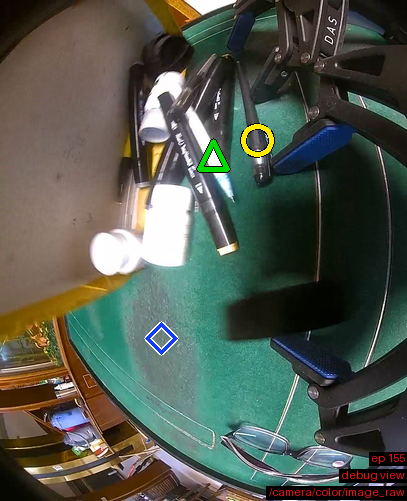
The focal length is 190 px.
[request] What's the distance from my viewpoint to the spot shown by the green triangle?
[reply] 4.6 inches
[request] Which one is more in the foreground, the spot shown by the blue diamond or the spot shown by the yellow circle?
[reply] the spot shown by the yellow circle
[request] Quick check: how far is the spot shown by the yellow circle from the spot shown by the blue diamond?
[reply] 7.8 inches
